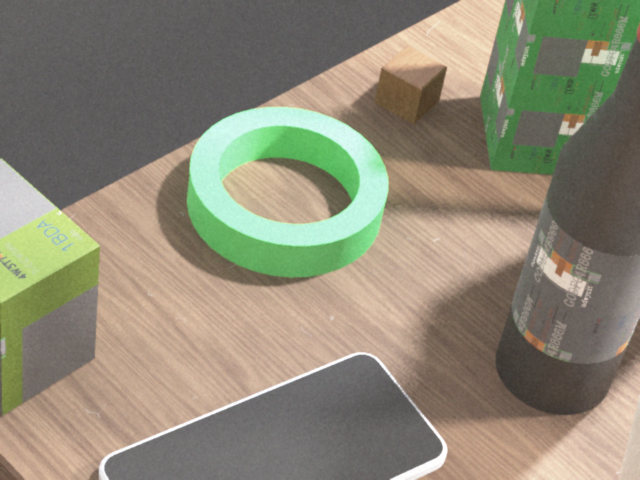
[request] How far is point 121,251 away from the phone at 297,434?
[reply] The direct distance between point 121,251 and the phone at 297,434 works out to 5.8 in.
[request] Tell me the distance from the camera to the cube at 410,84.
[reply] The depth of the cube at 410,84 is 36.4 in.
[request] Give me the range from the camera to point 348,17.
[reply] In camera coordinates, point 348,17 has a depth of 84.4 in.
